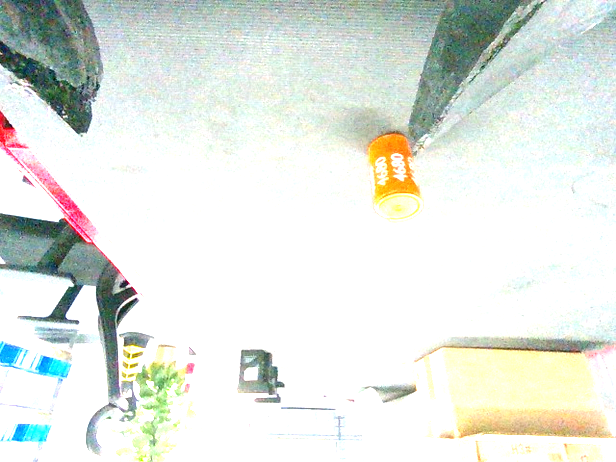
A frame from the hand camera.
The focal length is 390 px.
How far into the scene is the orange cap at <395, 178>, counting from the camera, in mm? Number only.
368
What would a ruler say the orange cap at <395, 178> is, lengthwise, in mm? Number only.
90
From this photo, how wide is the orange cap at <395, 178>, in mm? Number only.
43
